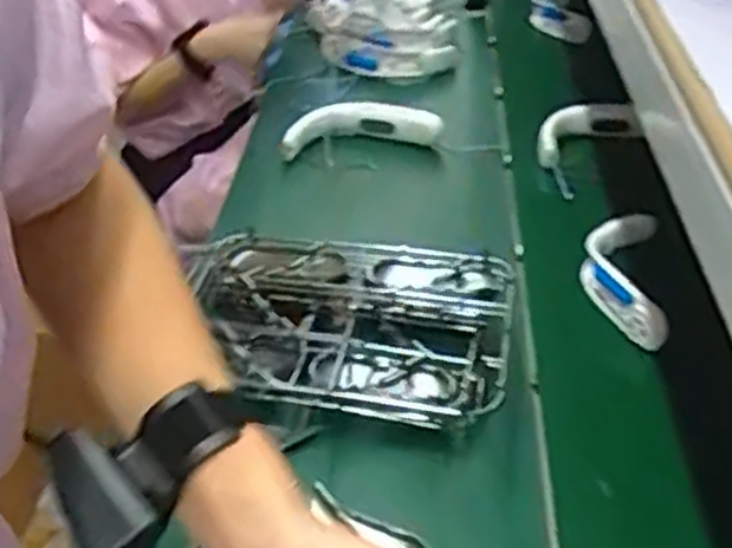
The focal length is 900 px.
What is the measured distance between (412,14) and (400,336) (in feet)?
2.884

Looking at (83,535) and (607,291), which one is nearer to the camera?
(83,535)

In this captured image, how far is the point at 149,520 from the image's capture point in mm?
380

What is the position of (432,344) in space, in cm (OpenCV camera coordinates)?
(7.1, 7.5, 96.2)

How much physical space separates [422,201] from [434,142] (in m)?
0.099

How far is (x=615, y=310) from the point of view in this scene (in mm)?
1013

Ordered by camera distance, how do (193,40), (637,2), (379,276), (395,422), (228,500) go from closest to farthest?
1. (228,500)
2. (637,2)
3. (395,422)
4. (379,276)
5. (193,40)

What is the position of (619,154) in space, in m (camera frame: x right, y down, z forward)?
(0.382, -0.182, 1.370)

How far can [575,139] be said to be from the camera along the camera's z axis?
1.417 metres

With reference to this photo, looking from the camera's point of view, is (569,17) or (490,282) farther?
(569,17)

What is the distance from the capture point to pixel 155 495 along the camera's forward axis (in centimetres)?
38.7

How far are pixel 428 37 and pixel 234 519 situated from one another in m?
1.368

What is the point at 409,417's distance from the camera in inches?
33.26

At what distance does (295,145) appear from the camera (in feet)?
4.193

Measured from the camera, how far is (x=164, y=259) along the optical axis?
44.4 cm

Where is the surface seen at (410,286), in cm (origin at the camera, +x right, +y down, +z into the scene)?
(4.7, 1.3, 93.4)

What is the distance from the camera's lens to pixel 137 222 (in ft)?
1.462

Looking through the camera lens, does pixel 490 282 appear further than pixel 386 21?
No

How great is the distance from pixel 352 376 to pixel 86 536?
51.9 centimetres

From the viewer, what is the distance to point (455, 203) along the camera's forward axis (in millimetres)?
1299

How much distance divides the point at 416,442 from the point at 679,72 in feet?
1.582

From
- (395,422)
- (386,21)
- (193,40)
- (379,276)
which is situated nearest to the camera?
(395,422)

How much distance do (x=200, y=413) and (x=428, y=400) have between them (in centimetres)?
46.5
